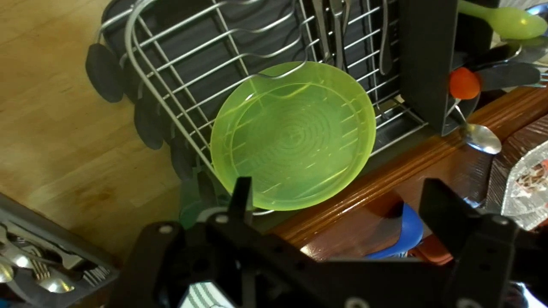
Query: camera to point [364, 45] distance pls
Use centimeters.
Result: 43.1 cm
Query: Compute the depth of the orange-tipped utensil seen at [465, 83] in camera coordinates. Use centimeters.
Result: 35.1 cm
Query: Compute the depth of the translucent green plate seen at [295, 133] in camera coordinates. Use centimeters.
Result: 36.4 cm
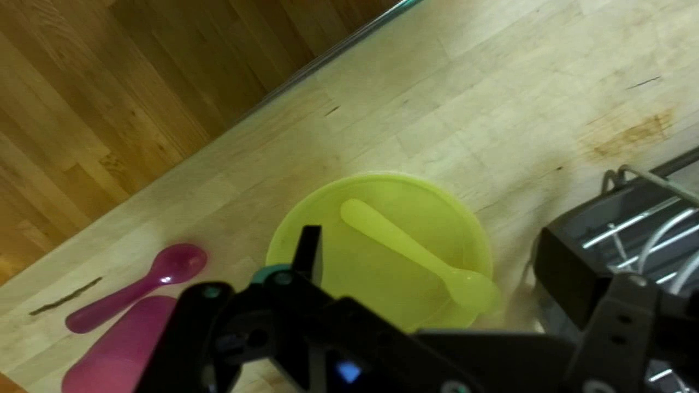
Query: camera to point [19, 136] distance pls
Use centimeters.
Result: 117.7 cm
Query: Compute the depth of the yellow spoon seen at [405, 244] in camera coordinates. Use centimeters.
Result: 33.5 cm
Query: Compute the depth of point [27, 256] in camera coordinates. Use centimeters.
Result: 133.1 cm
